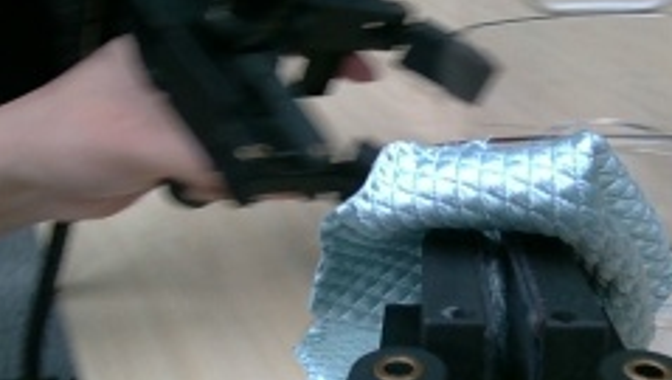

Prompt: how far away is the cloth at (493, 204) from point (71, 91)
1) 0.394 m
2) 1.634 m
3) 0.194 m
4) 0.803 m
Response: 3)

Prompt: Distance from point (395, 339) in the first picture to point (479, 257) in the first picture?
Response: 0.017 m

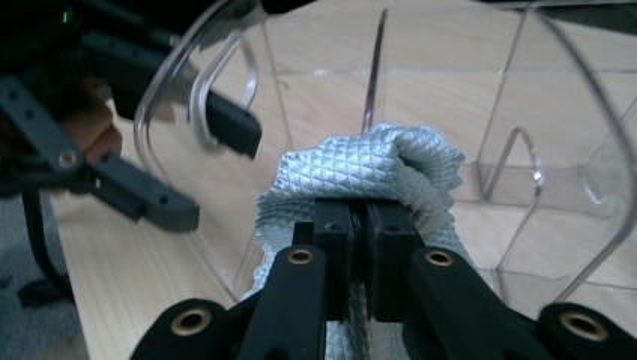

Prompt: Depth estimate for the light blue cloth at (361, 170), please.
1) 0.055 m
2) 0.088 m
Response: 2)

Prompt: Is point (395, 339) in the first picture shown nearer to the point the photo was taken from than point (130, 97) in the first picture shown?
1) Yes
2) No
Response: 1)

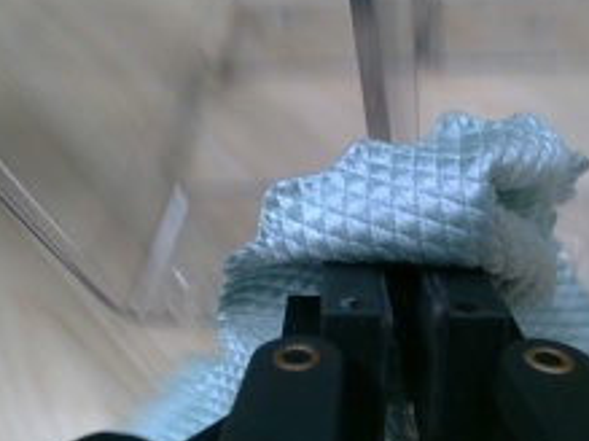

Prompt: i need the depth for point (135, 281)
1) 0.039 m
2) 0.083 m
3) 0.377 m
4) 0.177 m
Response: 4)

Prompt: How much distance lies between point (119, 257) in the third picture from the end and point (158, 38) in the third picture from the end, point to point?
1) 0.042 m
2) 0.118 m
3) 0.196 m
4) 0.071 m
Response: 3)

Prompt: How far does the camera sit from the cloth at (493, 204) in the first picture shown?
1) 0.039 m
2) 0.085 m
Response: 2)

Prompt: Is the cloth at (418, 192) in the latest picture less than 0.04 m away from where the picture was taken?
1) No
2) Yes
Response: 1)

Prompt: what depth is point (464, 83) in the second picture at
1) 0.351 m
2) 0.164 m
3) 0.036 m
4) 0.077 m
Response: 1)

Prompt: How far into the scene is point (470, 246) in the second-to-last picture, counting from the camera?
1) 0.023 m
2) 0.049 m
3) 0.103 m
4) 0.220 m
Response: 4)

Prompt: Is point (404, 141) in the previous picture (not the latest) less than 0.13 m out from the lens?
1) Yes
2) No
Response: 1)

